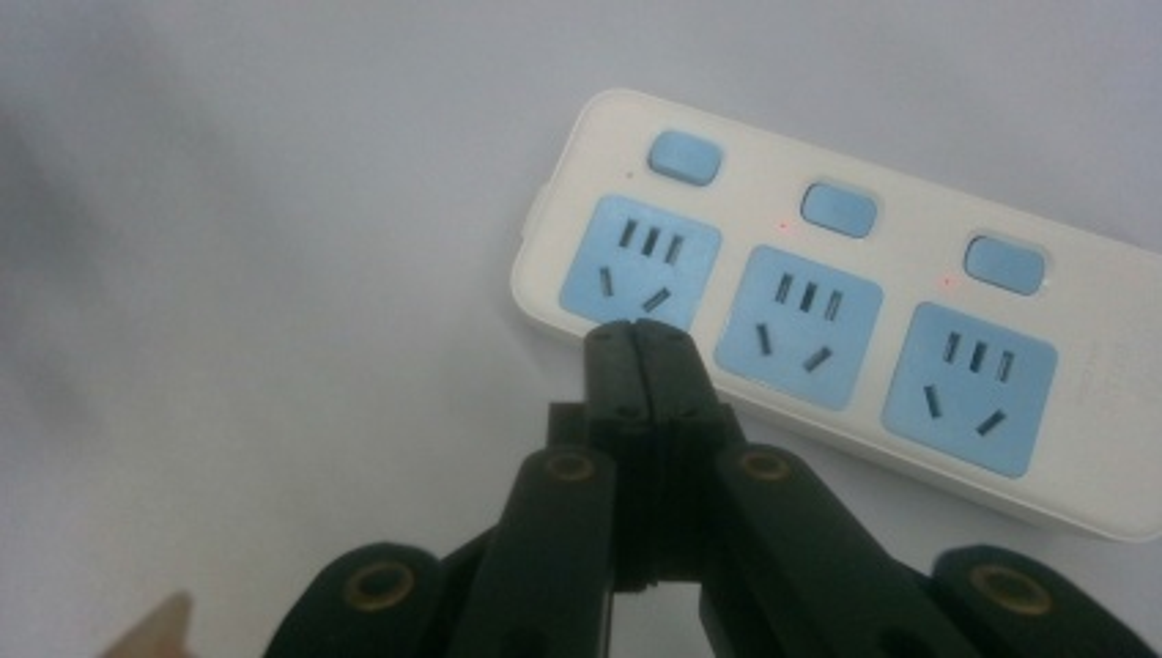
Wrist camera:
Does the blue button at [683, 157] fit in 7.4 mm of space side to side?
no
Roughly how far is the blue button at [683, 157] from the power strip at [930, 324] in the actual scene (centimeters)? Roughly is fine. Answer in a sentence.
The direct distance between the blue button at [683, 157] and the power strip at [930, 324] works out to 7 cm.
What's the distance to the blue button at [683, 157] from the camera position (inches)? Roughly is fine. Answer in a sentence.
Looking through the camera, the blue button at [683, 157] is about 6 in away.
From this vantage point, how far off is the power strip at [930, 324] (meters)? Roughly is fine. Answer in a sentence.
From the viewpoint of this photo, the power strip at [930, 324] is 0.15 m away.
